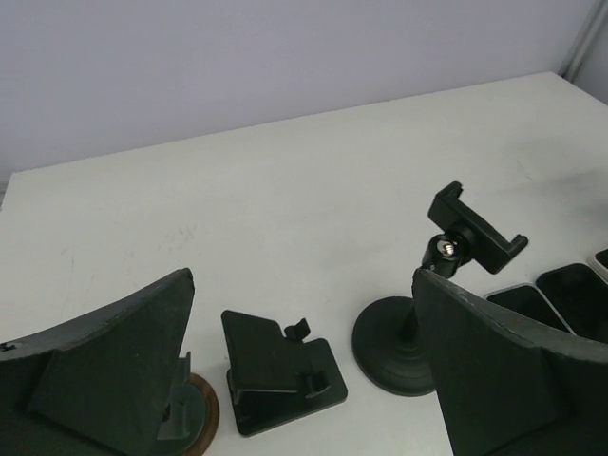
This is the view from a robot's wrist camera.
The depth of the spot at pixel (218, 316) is 441 millimeters.
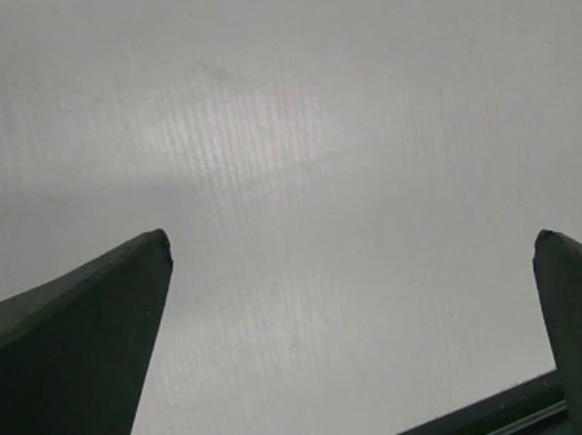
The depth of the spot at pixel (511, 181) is 387 millimeters.
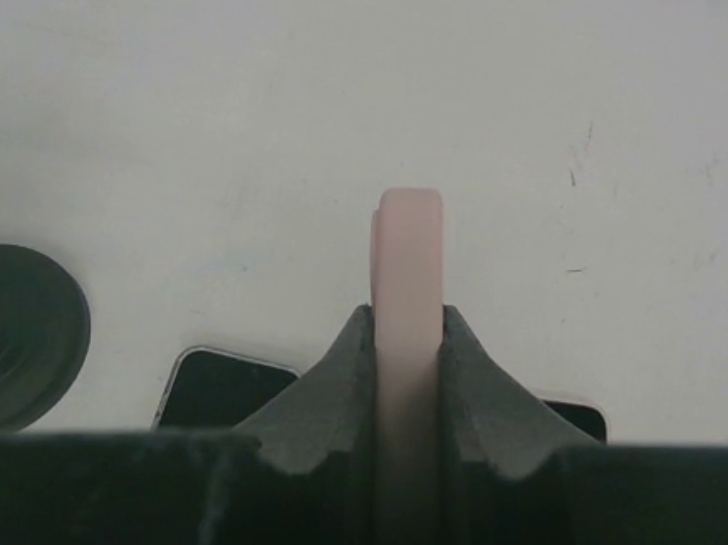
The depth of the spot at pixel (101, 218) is 415 millimeters.
